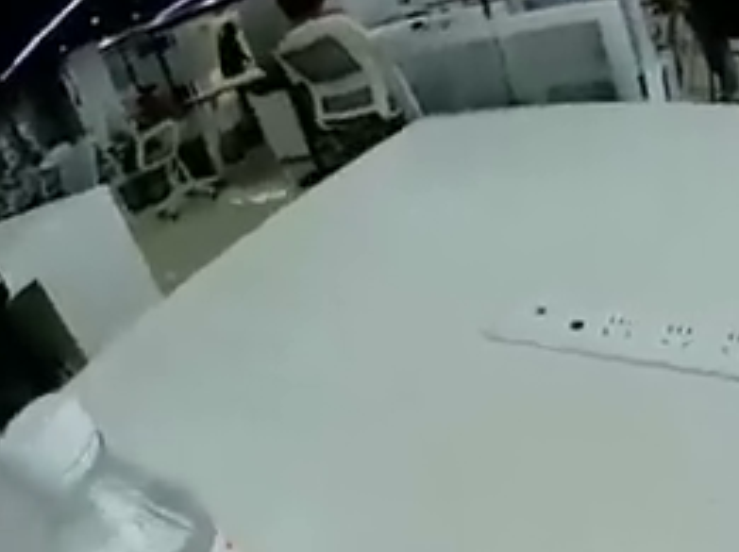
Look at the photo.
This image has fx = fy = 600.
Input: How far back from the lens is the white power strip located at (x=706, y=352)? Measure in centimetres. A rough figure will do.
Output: ~35 centimetres
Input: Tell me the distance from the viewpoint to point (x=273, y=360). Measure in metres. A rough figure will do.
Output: ~0.51 metres
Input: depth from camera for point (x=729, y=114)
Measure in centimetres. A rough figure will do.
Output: ~75 centimetres
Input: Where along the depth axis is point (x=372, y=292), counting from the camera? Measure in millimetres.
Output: ~564 millimetres
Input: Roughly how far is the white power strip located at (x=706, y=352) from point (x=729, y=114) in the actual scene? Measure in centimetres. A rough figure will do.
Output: ~58 centimetres
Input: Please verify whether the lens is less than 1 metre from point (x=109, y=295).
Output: no
